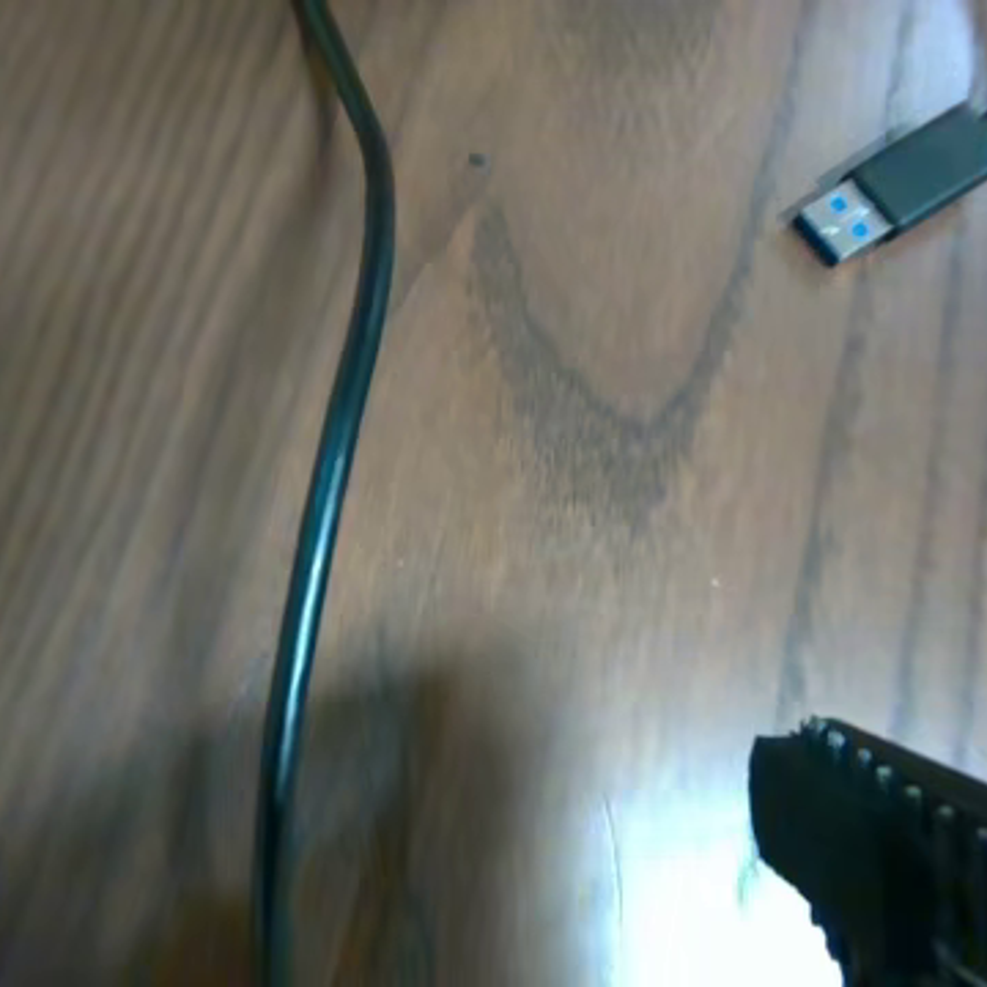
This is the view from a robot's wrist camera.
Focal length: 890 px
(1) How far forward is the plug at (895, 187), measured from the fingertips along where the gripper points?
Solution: About 0.103 m
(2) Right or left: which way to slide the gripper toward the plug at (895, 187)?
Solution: Right
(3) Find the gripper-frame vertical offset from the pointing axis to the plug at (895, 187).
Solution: 0.051 m up
